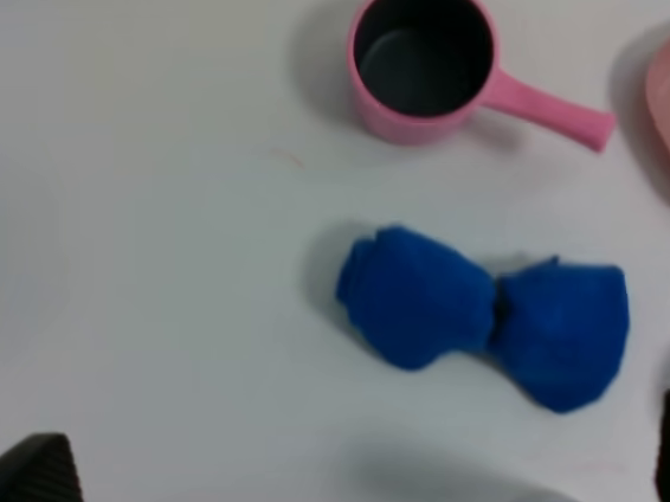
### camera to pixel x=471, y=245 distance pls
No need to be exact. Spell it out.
forty-six centimetres

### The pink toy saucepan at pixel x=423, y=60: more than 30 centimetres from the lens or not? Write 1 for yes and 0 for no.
1

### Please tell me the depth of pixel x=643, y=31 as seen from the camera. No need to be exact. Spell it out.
forty-eight centimetres

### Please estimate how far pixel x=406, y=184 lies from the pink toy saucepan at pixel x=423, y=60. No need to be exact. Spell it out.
eight centimetres

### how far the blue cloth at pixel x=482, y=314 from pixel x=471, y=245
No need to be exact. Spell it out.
seven centimetres

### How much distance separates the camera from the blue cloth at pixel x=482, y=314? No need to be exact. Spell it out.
forty centimetres

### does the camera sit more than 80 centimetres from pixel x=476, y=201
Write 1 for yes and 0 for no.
0

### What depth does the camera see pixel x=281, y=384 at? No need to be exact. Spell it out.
forty-five centimetres

